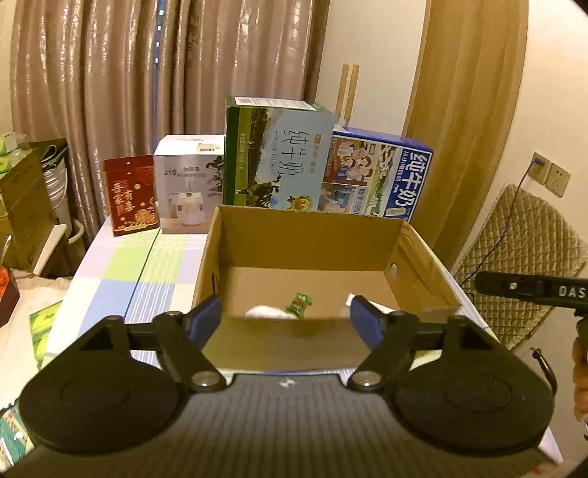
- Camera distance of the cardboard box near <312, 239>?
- 474 mm
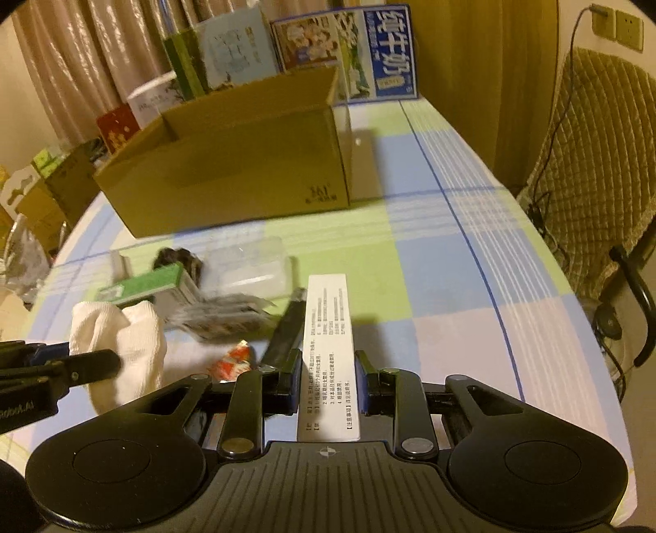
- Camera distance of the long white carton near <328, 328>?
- 144 mm
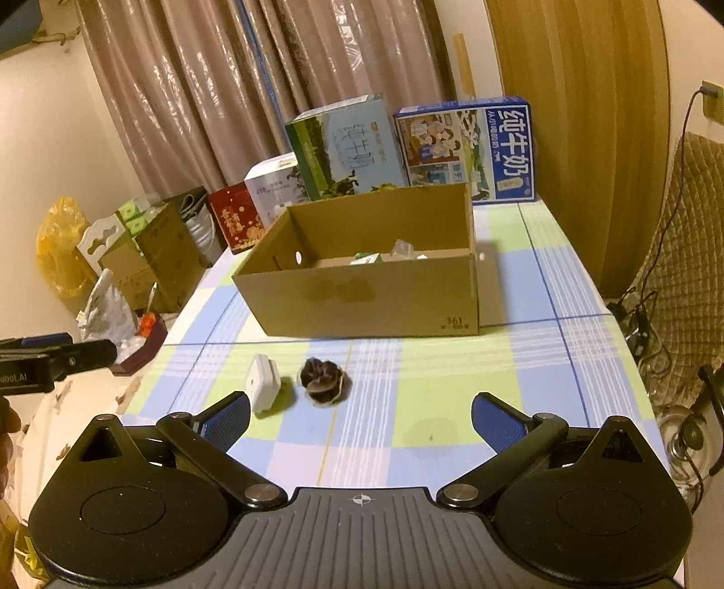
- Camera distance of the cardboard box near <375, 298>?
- 428 mm
